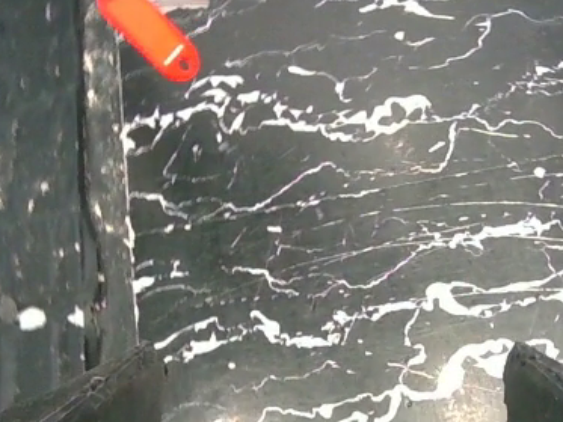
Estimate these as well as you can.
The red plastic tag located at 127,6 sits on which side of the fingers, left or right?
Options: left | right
left
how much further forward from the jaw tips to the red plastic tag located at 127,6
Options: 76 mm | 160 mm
160 mm
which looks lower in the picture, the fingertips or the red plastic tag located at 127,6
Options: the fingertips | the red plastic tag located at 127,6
the fingertips
